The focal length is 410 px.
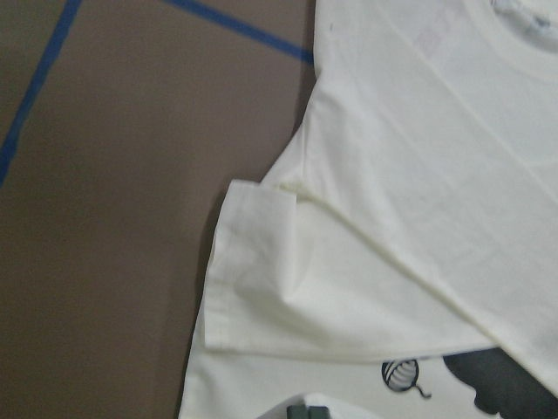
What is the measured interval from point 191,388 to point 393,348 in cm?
15.0

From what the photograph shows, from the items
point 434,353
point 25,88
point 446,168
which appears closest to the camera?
point 25,88

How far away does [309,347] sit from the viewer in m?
0.292

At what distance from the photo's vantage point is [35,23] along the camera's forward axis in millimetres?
289

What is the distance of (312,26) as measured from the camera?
1.100 ft

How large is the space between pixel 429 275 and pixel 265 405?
6.25 inches

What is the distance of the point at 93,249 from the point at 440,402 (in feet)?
0.921

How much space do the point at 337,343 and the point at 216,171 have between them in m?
0.155

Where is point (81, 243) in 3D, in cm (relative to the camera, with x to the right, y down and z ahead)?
(-13.6, 2.1, 27.8)

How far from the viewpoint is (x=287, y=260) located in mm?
290

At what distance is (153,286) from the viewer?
11.18 inches

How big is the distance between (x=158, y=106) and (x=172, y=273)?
12.3 cm

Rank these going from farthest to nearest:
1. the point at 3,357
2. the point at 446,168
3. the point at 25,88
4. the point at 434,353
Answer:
the point at 446,168 → the point at 434,353 → the point at 25,88 → the point at 3,357

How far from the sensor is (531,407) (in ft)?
1.064

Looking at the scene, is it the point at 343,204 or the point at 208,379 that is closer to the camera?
the point at 208,379

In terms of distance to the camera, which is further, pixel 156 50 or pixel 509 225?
pixel 509 225

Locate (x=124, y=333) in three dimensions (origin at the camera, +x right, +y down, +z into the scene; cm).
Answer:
(-10.6, 8.3, 27.6)

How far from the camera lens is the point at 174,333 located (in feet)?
0.929

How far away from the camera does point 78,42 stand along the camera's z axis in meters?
0.294

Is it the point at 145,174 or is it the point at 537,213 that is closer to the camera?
the point at 145,174

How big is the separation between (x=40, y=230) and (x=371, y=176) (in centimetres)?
24.3

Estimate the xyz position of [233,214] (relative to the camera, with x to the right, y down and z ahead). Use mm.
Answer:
(-33, 2, 290)

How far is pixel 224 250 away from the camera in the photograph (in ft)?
0.938
